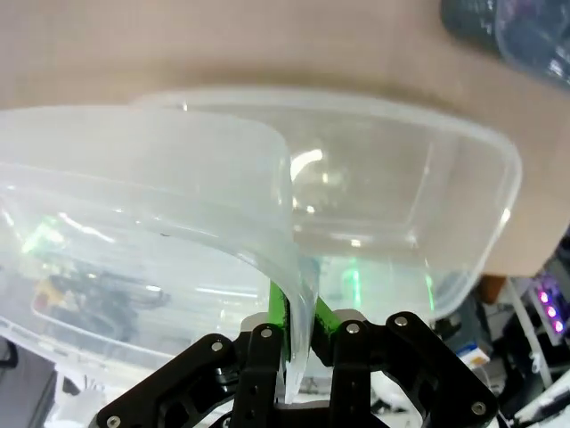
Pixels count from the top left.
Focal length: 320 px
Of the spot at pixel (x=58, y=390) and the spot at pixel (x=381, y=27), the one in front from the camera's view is the spot at pixel (x=381, y=27).
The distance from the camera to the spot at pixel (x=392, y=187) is 33.7 centimetres.
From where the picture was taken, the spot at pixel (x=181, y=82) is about 28.7 centimetres away.
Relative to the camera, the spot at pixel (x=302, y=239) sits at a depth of 38.7 centimetres.
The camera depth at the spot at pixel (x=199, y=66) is 27.6 centimetres.
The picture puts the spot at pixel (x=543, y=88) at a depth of 24.5 centimetres.
